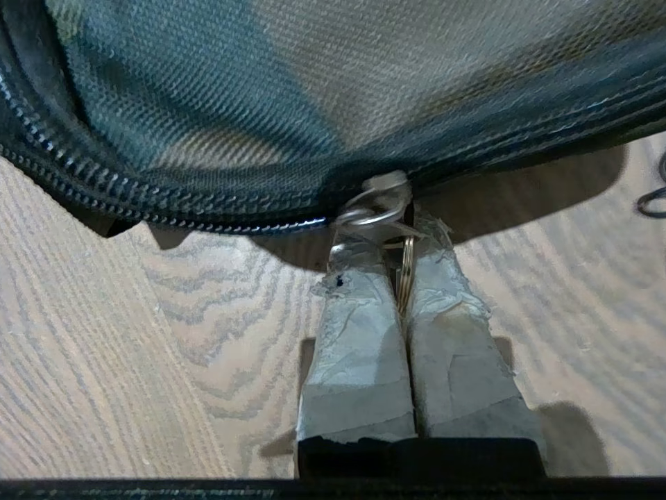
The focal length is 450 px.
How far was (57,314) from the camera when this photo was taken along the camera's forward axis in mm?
261

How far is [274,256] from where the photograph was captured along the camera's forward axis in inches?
9.62

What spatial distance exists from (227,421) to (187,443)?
0.091 ft

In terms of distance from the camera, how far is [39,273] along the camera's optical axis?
26.1 cm

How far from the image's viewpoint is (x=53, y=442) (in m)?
0.268

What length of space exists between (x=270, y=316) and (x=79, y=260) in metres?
0.114

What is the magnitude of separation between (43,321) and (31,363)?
2.6 centimetres

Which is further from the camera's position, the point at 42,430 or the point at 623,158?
the point at 42,430

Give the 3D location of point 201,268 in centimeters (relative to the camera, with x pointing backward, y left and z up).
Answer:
(-25.0, 7.3, -1.0)

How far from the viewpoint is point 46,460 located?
269mm

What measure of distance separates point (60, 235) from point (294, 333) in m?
0.144

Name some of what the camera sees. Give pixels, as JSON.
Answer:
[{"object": "metal zip-pull ring", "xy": [402, 267]}, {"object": "zip slider", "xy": [374, 201]}, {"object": "bag", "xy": [325, 89]}]

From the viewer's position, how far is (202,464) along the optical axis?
0.258 m

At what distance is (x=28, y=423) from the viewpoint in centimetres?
26.9

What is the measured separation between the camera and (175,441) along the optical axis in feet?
0.849

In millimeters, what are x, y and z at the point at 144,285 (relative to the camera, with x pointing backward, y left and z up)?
(-254, 106, -20)
